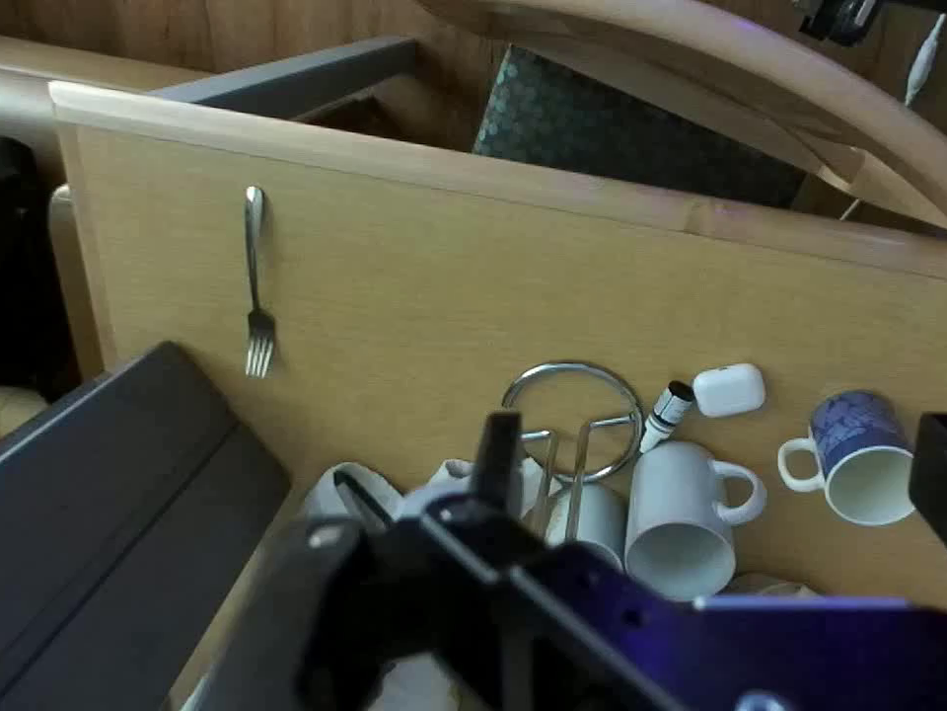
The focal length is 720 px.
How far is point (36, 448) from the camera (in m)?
0.538
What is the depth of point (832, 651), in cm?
8.8
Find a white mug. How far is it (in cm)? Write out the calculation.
Location: (680, 549)
Endpoints: (630, 498), (732, 544)
Apparent span = √((732 − 630)² + (544 − 498)²) = 112 px
True span ≈ 10.0 cm
Distance = focal length × true span ÷ apparent span = 720 × 10.0 ÷ 112 = 64.3 cm
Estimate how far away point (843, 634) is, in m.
0.091
